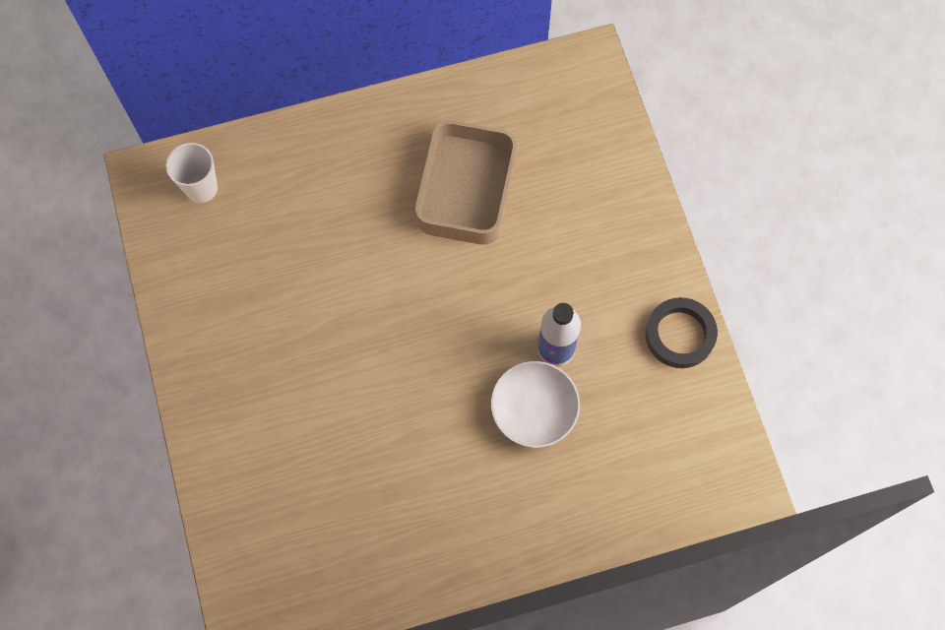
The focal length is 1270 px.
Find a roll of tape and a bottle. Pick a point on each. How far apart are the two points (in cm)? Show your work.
Roll of tape: at (694, 312), depth ≈ 200.0 cm
Bottle: at (558, 335), depth ≈ 186.5 cm
Offset in the image plane ≈ 22.6 cm
Depth offset = 200.0 - 186.5 = 13.5 cm
Distance = √(offset in the image plane² + depth offset²) = √(22.6² + 13.5²) = 26.3 cm
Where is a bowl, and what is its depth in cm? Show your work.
Position in the image: (535, 404)
Edge pixels: (491, 404), (579, 404)
Size in the image = 579 - 491 = 88 px
True size ≈ 13.5 cm
Distance = focal length · true size / size in the image = 1270 · 13.5 / 88 = 194.8 cm
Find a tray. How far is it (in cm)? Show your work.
Position in the image: (466, 182)
Edge pixels: (453, 239), (477, 125)
Size in the image = √((477 - 453)² + (239 - 125)²) = 116 px
True size ≈ 20.0 cm
Distance = focal length · true size / size in the image = 1270 · 20.0 / 116 = 219.0 cm
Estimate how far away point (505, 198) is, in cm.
203.5
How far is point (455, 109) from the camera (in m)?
2.140
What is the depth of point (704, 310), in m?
1.996
